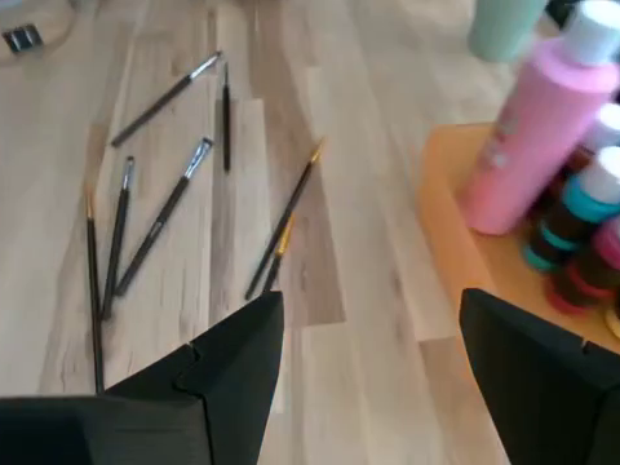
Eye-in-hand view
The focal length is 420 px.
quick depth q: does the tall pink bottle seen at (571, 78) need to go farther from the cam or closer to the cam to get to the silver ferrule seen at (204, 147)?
Farther.

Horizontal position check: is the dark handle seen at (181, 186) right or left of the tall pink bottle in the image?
Left.

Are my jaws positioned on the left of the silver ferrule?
Nope.

